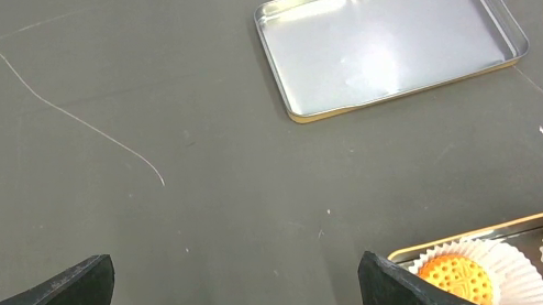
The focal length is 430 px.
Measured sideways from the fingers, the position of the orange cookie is 13.5 cm right.
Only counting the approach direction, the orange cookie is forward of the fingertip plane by 5.6 cm.
